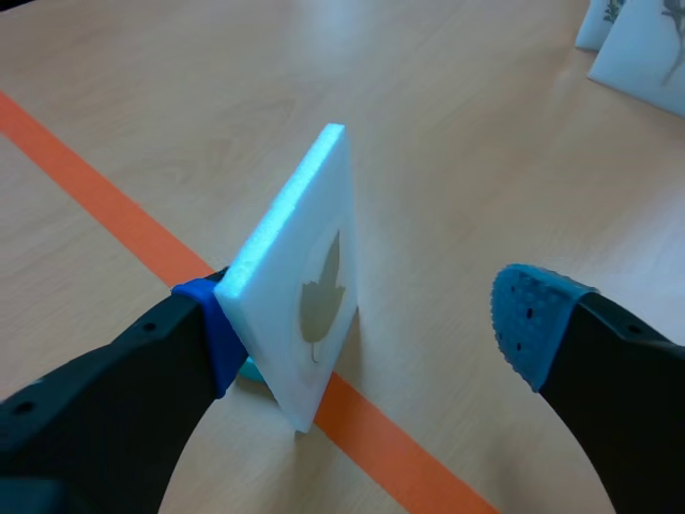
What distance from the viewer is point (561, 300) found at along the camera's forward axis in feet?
0.331

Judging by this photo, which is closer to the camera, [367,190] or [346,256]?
[346,256]

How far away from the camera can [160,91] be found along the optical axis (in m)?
0.290

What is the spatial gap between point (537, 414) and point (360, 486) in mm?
71

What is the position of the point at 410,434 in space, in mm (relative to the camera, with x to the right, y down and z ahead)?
(24, 62, 154)

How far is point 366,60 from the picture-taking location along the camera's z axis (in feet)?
1.013

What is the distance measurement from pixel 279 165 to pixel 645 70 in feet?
0.787

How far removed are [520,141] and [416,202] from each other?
0.277ft

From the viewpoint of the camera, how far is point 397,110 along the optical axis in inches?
10.68

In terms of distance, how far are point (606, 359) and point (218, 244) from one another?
171mm

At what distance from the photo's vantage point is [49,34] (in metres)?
0.340

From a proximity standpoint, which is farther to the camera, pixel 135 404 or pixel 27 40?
pixel 27 40

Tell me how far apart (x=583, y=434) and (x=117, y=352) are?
10.3 cm

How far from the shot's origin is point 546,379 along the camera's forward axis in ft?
0.360

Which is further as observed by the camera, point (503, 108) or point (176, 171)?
point (503, 108)

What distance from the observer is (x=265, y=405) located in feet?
0.529

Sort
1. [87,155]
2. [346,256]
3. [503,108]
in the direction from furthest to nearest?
[503,108]
[87,155]
[346,256]

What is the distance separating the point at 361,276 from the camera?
0.195 metres

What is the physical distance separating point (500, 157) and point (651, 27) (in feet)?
0.409

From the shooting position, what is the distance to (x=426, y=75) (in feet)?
0.970

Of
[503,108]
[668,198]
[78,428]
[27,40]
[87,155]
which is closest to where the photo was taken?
[78,428]

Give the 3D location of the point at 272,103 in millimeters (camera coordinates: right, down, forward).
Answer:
(-49, -108, 278)

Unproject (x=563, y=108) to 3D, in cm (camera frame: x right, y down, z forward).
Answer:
(14.1, -10.2, 27.1)
